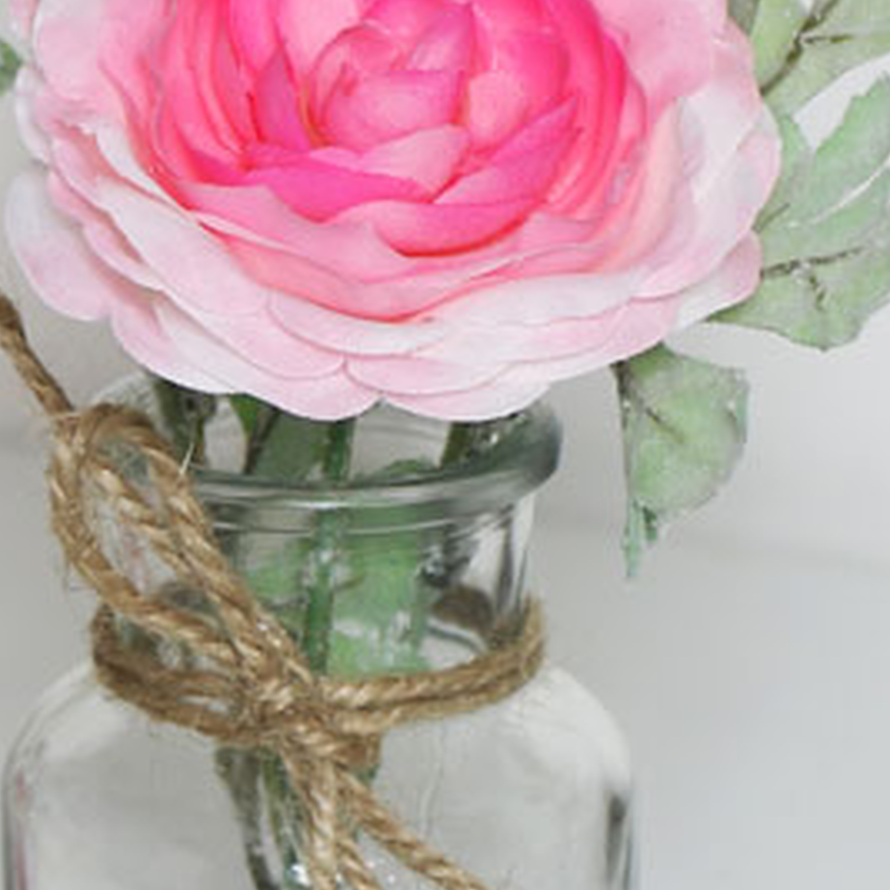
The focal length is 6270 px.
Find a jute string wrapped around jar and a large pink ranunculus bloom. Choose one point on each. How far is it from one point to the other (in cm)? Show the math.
Jute string wrapped around jar: at (295, 725), depth ≈ 65.9 cm
Large pink ranunculus bloom: at (385, 125), depth ≈ 61.9 cm
Difference across the image ≈ 6.1 cm
Depth difference = 65.9 - 61.9 = 4.0 cm
Straight-line distance = √(difference across the image² + depth difference²) = √(6.1² + 4.0²) = 7.3 cm
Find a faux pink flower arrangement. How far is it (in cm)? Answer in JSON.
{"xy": [335, 225], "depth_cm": 61.7}
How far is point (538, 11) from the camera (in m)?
0.63
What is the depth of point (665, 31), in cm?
62.7
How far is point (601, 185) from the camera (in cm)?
62.4
